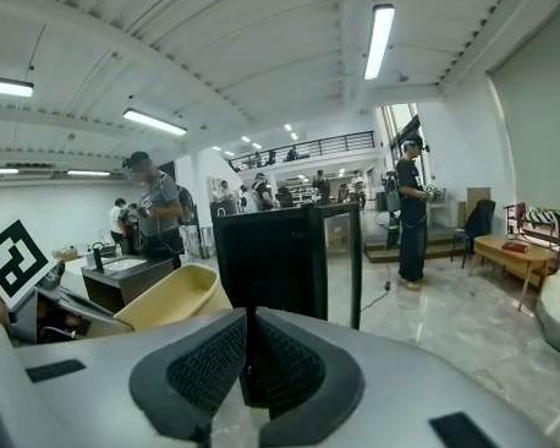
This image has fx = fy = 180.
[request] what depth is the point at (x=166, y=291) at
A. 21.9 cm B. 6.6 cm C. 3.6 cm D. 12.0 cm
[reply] A
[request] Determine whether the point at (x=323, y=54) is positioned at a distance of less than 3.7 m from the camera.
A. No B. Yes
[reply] B
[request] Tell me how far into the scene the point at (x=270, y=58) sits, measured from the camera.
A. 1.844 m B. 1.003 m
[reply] A
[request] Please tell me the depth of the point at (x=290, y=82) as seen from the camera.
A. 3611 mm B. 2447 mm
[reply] B
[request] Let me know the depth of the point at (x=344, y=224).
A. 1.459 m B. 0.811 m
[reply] B
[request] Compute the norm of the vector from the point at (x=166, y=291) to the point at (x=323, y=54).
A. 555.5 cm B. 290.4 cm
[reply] B
